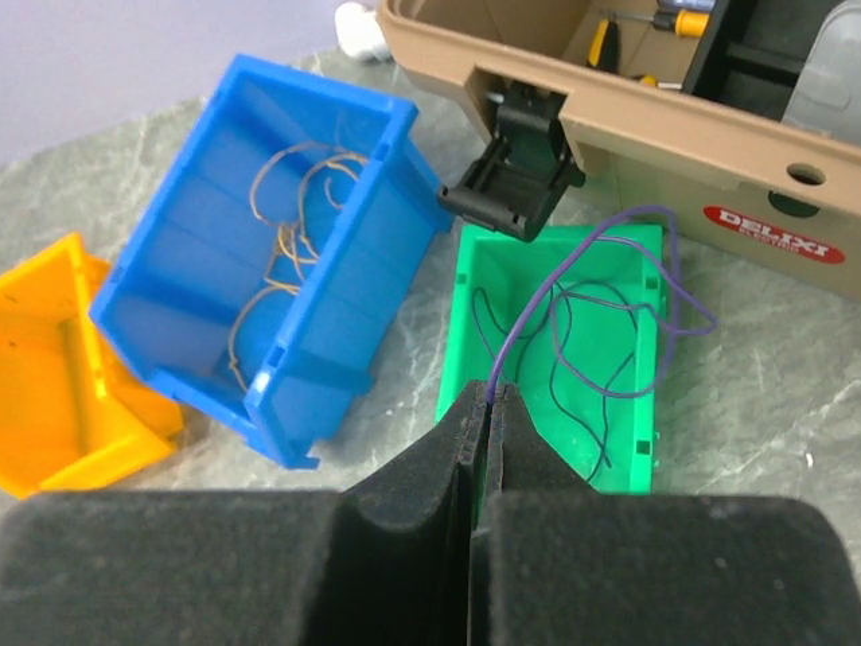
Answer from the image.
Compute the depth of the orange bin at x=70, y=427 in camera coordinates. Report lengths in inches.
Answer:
19.1
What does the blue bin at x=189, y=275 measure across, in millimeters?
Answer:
176
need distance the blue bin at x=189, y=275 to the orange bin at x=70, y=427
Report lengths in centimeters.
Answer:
19.5
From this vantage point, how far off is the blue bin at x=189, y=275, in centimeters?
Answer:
42.0
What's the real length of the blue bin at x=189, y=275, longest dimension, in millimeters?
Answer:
246
